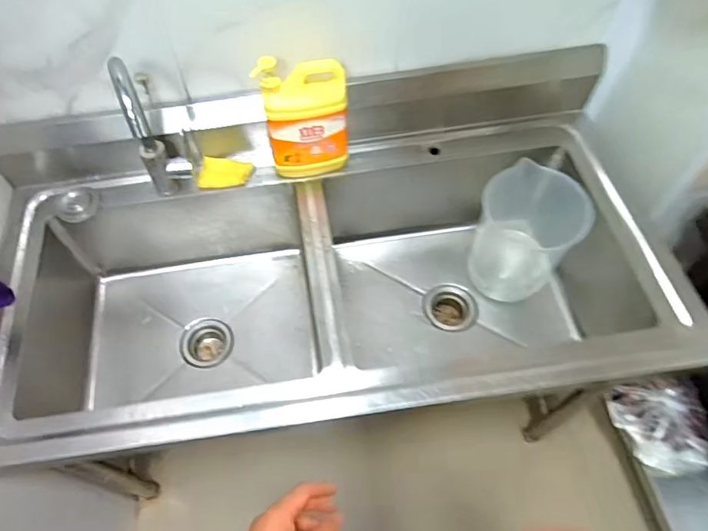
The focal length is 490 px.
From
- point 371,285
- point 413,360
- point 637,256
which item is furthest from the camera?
point 371,285

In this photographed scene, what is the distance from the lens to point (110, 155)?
1019mm

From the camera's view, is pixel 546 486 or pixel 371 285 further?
pixel 546 486

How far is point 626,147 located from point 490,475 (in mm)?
881

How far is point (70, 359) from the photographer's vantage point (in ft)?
3.128

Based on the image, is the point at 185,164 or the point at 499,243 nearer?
the point at 185,164

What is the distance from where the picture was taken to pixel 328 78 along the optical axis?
32.63 inches

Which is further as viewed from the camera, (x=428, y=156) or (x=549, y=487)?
(x=549, y=487)

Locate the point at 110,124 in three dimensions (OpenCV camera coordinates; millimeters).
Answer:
(-489, -281, 955)

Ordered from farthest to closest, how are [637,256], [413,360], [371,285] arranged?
[371,285]
[413,360]
[637,256]

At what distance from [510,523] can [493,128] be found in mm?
1002

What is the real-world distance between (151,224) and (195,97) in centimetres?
28.9

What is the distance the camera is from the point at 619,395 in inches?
51.02

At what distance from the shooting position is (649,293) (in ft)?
2.848

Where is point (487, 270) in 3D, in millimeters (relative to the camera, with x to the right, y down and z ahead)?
(280, 11, 1081)

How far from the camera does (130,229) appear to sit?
3.394ft

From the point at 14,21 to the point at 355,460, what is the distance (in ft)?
4.162

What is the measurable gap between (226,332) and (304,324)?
0.576 feet

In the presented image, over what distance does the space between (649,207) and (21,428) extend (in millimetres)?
1187

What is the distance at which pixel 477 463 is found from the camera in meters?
1.371

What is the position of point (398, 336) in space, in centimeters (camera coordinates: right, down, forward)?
(9.1, 15.1, 105.7)

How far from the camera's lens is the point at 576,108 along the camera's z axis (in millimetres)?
1055

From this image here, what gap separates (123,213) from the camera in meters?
0.999
